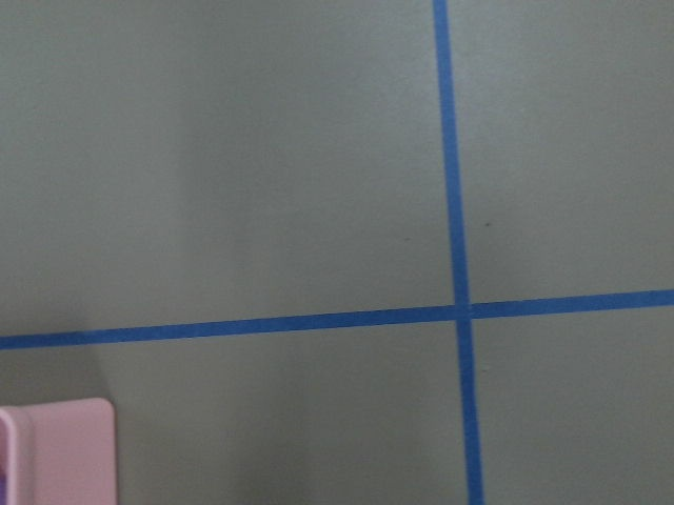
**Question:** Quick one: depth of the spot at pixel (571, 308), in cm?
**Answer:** It's roughly 31.9 cm from the lens.

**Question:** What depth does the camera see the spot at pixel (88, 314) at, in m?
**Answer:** I'd estimate 0.361 m.

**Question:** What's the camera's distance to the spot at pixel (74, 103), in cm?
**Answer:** The camera is 38.7 cm from the spot at pixel (74, 103).

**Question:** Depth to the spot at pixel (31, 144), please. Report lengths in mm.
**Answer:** Approximately 387 mm.

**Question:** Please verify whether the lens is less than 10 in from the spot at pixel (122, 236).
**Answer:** No

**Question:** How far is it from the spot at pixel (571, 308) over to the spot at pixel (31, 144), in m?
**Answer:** approx 0.423 m

